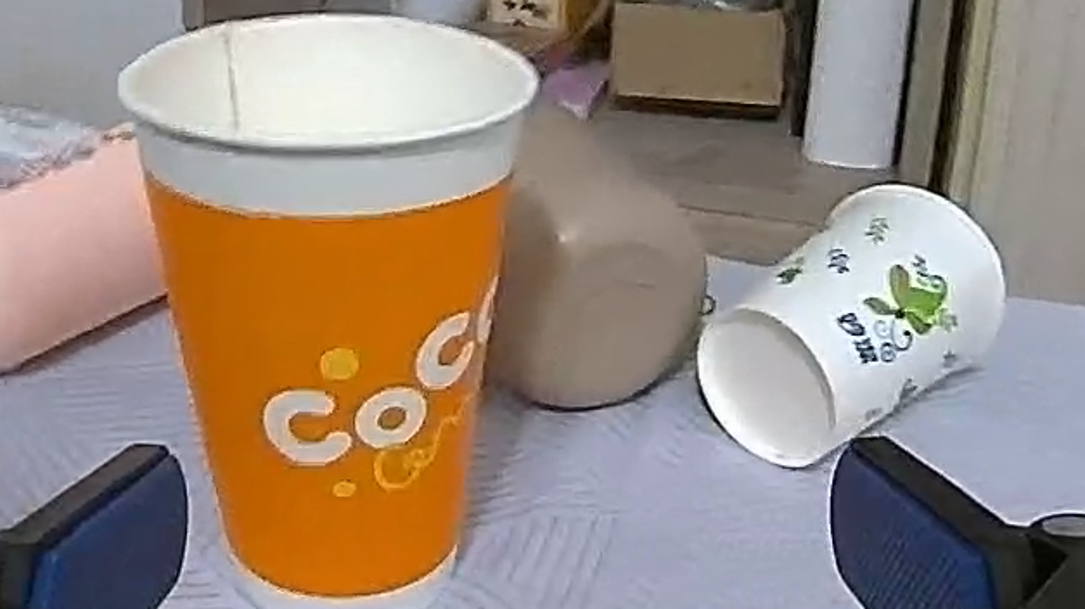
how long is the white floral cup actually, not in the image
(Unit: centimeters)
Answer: 10.0 cm
